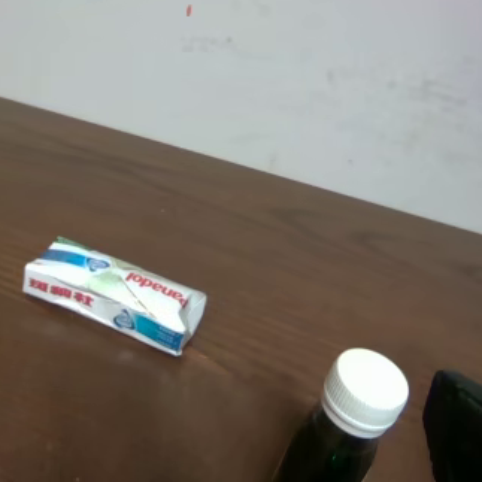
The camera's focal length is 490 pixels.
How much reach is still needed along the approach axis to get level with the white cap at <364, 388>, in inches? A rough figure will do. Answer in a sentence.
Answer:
The forward distance from the fingertips along the gripper's pointing direction to the white cap at <364, 388> is 3 in.
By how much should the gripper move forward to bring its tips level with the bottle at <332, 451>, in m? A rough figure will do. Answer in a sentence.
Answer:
Looking down the gripper's axis, the fingertips are behind the bottle at <332, 451> by 0.06 m.
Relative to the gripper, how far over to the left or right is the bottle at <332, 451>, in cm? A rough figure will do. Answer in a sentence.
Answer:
In the left-right direction, the bottle at <332, 451> is displaced from the claw by 6 cm right.
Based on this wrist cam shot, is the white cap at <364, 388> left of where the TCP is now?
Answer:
No.
